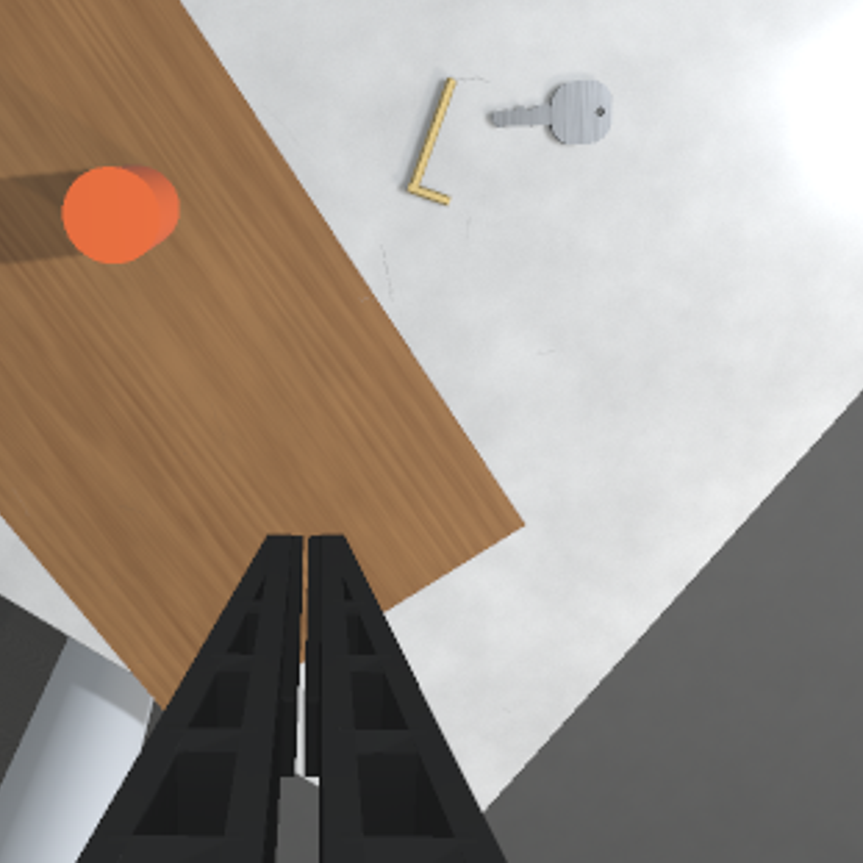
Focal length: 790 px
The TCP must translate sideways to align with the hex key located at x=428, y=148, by 5.1 cm to the right.
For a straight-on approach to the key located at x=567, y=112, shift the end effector 11.3 cm to the right and 9.0 cm up.
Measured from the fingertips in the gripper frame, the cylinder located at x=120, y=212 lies 7.3 cm to the left, 4.8 cm up and 18.7 cm forward.
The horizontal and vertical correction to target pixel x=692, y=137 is 17.2 cm to the right and 7.9 cm up.
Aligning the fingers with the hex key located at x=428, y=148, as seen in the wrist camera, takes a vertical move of 7.4 cm up.
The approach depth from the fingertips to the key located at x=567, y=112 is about 24.5 cm.
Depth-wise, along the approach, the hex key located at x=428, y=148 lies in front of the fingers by 24.2 cm.
